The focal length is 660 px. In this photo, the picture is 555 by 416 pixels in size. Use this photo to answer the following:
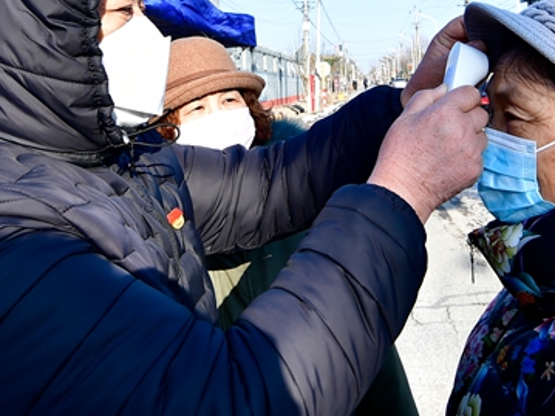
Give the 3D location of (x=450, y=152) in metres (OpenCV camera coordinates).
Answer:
(0.30, -0.10, 1.14)

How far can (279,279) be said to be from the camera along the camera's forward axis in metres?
1.02

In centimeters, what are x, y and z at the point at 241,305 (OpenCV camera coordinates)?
(-11, 31, 212)

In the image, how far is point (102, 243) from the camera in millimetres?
1096

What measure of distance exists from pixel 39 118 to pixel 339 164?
860 mm

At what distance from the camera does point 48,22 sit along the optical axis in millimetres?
1171

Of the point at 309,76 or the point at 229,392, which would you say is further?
the point at 309,76

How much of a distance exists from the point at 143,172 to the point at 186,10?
5540 millimetres

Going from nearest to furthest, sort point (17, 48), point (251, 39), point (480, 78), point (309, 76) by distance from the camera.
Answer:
point (17, 48)
point (480, 78)
point (251, 39)
point (309, 76)

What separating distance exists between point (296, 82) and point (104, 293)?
46.8 m

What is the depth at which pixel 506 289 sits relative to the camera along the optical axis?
147cm

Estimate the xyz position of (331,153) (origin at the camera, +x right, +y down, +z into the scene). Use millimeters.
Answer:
(154, -152, 1876)

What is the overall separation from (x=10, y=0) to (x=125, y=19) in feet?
1.32

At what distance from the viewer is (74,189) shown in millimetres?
1195

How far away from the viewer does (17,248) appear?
3.11 feet

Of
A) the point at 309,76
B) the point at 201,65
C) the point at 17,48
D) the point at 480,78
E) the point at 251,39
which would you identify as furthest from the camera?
the point at 309,76

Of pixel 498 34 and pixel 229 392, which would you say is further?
pixel 498 34

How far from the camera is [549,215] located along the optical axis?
4.16 ft

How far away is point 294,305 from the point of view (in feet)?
3.21

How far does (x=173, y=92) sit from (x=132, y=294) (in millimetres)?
1956

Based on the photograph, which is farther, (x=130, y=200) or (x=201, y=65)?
(x=201, y=65)

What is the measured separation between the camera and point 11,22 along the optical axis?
1.15 m

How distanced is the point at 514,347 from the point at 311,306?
0.56 m
